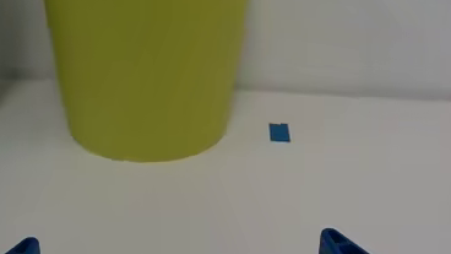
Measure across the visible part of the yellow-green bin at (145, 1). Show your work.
Physical span ≈ 16.3 cm
Opposite edges: (47, 13), (244, 17)
Apparent span = √((244 − 47)² + (17 − 13)²) = 197 px
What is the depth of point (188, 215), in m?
0.351
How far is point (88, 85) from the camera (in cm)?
39.5
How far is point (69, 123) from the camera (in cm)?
45.1
